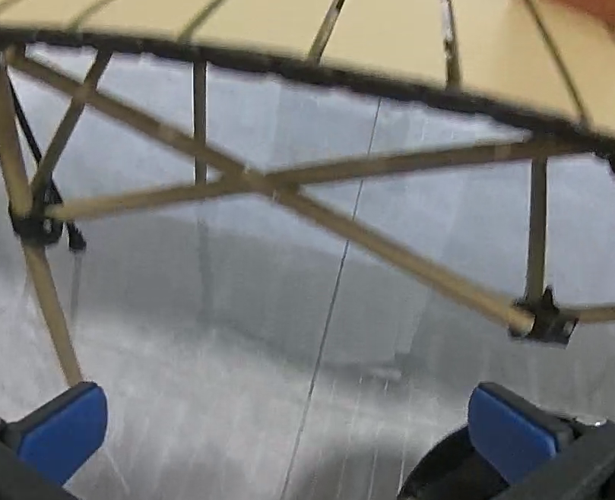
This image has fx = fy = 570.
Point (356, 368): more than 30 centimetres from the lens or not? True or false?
True.
